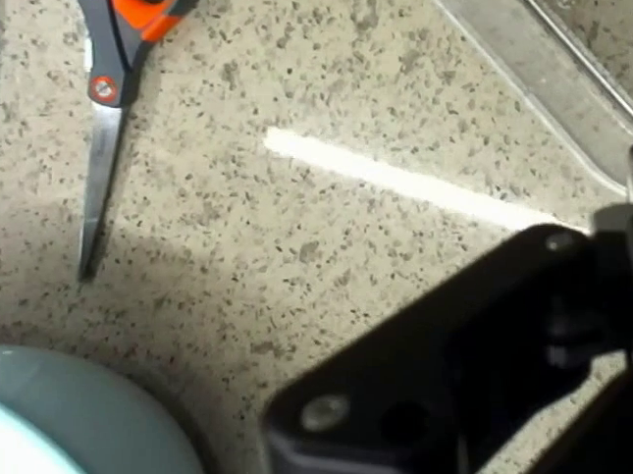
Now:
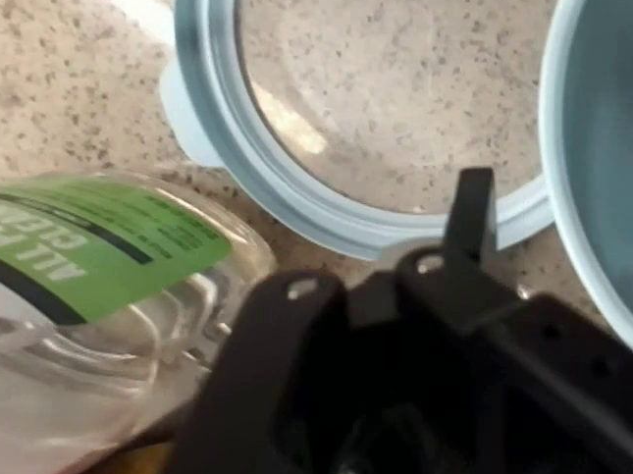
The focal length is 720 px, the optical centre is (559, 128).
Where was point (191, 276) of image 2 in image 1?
out of view
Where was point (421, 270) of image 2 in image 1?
on the gripper
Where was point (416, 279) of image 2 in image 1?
on the gripper
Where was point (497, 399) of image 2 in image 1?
on the gripper
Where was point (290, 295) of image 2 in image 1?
on the gripper
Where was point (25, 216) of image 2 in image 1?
out of view
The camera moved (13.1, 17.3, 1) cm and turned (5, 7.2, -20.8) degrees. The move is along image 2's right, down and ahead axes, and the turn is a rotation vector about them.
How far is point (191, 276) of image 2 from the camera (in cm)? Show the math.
In image 1: out of view, so can't triangulate
Estimated depth ≈ 23.8 cm
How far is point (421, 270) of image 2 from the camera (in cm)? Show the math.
In image 1: it moves with the camera, so can't triangulate
Estimated depth ≈ 11.4 cm
